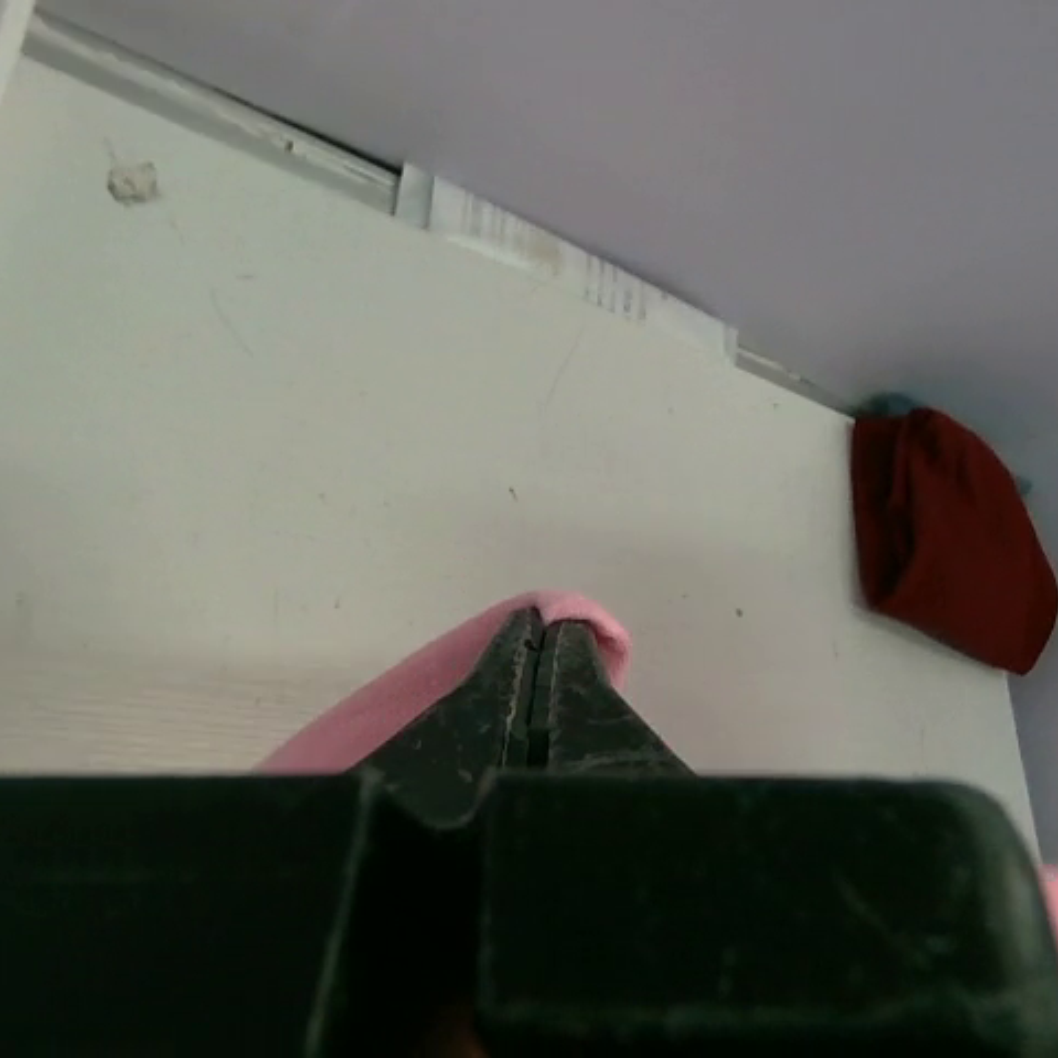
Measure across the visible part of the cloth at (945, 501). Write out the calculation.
Actual span: about 22.5 cm
Edges: (930, 411), (971, 655)
Span in the image = sqrt((971 - 930)^2 + (655 - 411)^2) = 247 px
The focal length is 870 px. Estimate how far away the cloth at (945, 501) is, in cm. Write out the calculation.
Distance from the camera = focal length * actual span / span in the image = 870 * 22.5 / 247 = 79.3 cm
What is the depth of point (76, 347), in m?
0.411
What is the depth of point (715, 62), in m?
0.513
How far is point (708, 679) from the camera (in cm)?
60.6
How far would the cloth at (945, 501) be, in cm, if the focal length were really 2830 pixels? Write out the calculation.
Distance from the camera = focal length * actual span / span in the image = 2830 * 22.5 / 247 = 257.8 cm
